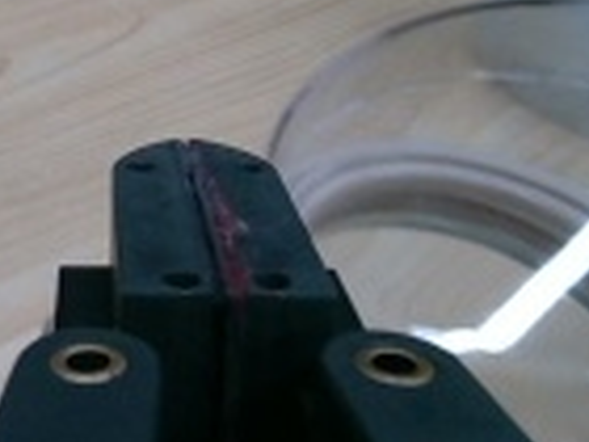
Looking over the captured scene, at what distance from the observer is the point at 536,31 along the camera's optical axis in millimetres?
176

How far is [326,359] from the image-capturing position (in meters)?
0.077

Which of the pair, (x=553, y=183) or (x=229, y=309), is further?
(x=553, y=183)

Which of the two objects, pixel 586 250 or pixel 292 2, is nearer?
pixel 586 250

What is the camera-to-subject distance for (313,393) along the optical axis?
0.079 meters

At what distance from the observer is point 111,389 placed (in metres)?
0.069

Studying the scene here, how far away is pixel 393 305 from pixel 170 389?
77 mm

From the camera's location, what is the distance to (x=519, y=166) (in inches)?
6.44

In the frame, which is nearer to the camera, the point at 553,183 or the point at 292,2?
the point at 553,183

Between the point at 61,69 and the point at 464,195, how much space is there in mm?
203

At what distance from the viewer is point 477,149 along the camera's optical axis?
0.167 meters

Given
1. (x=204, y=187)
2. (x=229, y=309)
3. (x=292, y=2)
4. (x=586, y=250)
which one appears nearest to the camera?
(x=229, y=309)

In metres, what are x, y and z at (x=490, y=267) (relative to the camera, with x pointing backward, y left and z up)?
(-0.157, -0.030, -0.007)

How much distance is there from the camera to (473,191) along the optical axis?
0.529 ft

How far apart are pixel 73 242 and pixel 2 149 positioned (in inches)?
1.83

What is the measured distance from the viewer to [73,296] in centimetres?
9.5

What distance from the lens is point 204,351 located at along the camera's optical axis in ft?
0.274

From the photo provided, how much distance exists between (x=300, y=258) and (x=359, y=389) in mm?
20

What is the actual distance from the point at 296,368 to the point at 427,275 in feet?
0.248

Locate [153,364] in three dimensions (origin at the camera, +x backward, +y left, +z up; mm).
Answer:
(-73, 11, -11)

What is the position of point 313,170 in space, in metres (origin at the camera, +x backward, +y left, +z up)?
(-0.161, -0.003, 0.009)

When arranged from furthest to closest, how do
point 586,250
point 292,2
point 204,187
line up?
point 292,2, point 586,250, point 204,187
